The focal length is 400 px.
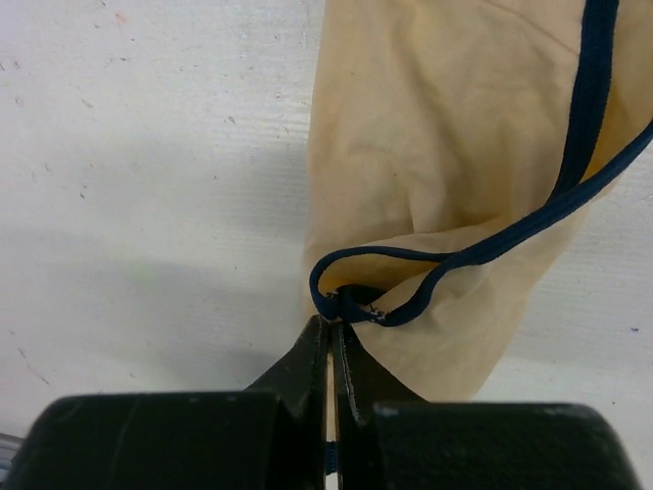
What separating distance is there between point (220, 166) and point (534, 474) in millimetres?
158

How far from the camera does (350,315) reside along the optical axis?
0.479ft

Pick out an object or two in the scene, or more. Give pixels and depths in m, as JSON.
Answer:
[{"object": "underwear", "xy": [439, 153], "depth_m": 0.141}]

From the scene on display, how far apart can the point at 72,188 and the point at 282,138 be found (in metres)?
0.11

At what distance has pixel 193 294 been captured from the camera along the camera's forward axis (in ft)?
0.70

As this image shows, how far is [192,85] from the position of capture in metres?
0.15

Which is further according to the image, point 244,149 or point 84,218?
point 84,218

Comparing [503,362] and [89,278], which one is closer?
[503,362]

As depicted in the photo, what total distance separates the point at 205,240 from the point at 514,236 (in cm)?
13.4

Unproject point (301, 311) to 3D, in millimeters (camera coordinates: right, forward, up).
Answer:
(-17, 200, -30)

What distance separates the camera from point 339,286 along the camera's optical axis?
0.16 metres

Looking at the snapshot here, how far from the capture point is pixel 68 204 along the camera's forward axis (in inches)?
7.78

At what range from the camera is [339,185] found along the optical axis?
15.4cm

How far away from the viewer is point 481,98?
129 mm

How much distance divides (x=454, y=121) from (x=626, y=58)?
4.9 centimetres

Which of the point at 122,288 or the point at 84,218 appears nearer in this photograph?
the point at 84,218

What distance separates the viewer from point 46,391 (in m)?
0.32

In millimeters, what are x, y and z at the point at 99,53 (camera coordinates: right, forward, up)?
(-89, 149, 75)
